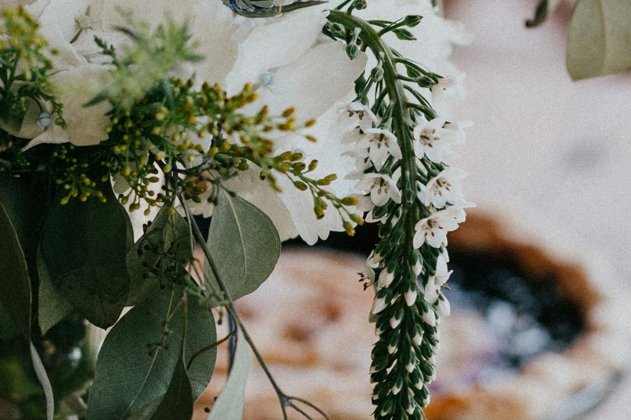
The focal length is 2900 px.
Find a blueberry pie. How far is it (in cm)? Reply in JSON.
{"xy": [480, 351], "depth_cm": 96.7}
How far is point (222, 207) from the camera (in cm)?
67.4
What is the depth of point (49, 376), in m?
0.737
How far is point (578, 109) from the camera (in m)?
1.295
